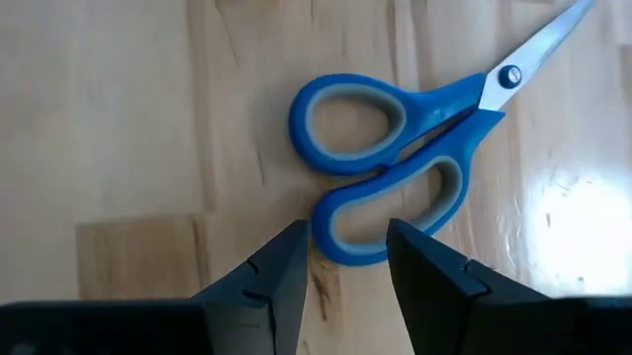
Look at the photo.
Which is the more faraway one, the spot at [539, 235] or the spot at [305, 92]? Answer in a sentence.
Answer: The spot at [539, 235] is further away.
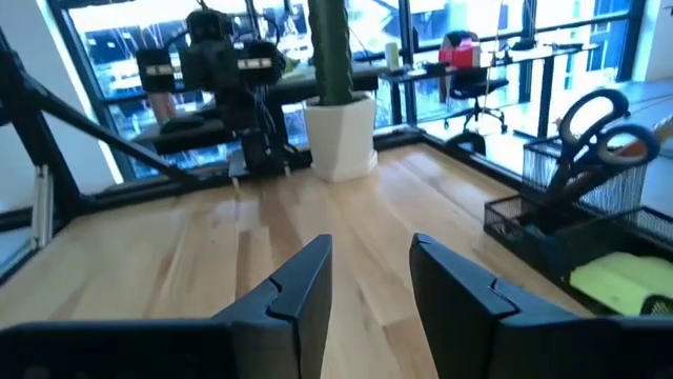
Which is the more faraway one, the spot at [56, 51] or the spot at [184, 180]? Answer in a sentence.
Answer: The spot at [56, 51] is further away.
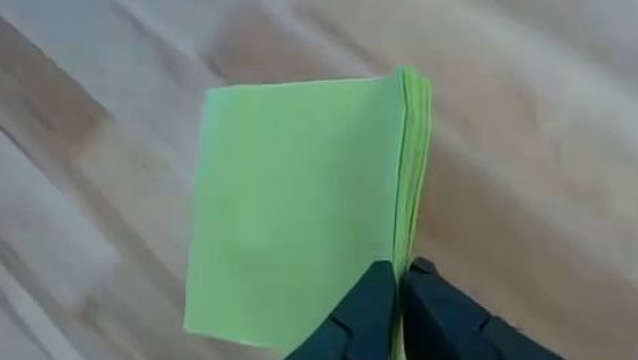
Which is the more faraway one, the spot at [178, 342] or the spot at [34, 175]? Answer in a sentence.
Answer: The spot at [34, 175] is further away.
